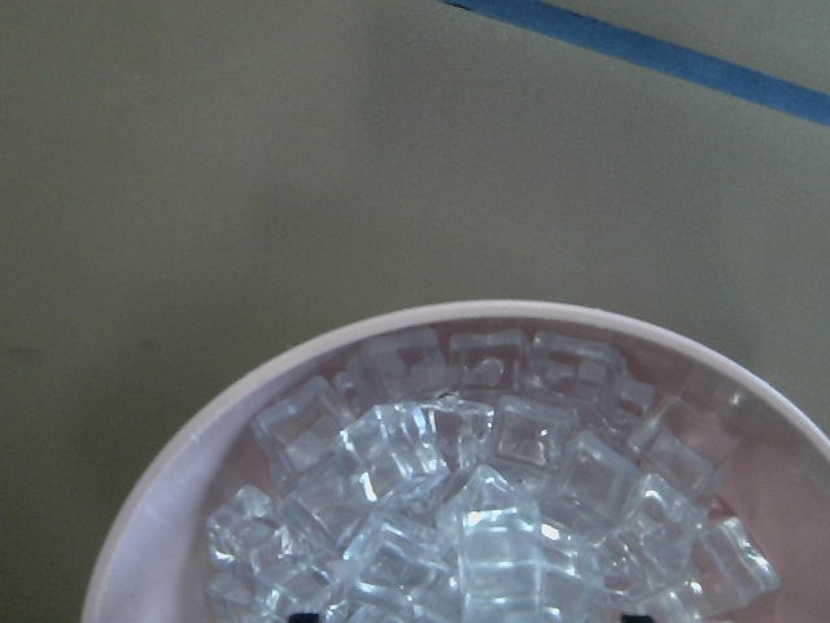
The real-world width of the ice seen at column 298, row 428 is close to 2.7 cm.
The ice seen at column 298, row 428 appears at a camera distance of 17.9 cm.
